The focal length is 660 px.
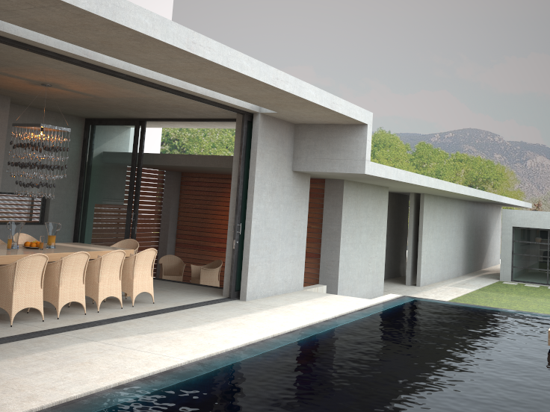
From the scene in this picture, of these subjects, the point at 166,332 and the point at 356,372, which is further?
the point at 166,332

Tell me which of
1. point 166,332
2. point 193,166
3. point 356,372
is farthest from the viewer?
point 193,166

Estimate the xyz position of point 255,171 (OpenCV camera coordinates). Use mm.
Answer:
(-346, -612, 11549)

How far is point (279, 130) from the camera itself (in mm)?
12230

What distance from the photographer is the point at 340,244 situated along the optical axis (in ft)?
50.0

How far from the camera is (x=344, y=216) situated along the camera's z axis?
50.4 ft

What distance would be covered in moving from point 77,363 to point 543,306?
15.4 meters

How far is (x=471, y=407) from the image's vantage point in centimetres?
621

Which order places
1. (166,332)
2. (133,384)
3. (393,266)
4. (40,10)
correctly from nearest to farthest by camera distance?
(40,10) < (133,384) < (166,332) < (393,266)

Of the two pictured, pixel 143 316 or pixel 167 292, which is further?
pixel 167 292

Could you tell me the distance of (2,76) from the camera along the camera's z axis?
9.54 metres

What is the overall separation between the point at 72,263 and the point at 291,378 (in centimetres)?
365

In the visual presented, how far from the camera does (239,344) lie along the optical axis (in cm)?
811

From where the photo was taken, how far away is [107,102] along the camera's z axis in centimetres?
1162

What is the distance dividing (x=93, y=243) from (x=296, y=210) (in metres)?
4.49

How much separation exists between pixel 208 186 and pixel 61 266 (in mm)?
8755

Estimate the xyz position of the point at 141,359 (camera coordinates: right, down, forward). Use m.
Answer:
(-1.38, 1.58, 7.07)

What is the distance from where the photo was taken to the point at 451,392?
6643 millimetres

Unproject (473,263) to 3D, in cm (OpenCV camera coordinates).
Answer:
(860, 248, 2903)

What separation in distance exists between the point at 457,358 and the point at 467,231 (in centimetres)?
2032

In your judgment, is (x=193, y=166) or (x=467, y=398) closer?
(x=467, y=398)

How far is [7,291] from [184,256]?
9.51 metres

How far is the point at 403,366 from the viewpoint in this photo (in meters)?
7.60
